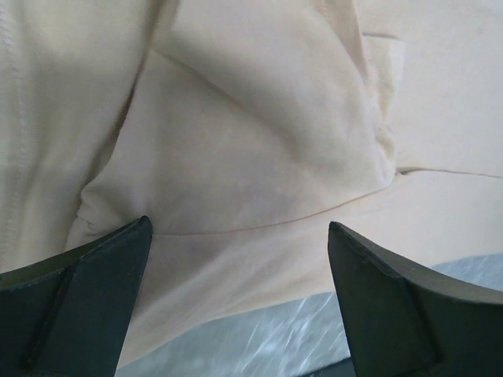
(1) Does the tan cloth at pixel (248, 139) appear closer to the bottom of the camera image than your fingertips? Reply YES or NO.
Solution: NO
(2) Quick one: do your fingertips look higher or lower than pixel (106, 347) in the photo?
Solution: higher
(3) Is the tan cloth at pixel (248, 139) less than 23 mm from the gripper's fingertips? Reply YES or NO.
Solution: NO
